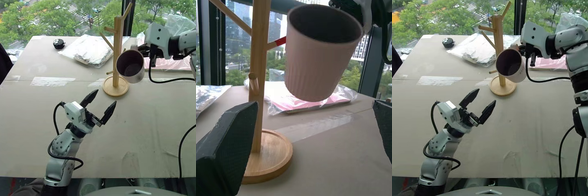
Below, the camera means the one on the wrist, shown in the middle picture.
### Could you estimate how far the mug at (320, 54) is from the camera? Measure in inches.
Roughly 7 in

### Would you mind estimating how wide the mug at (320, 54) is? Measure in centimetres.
Roughly 8 cm

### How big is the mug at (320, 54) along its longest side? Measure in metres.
Roughly 0.12 m

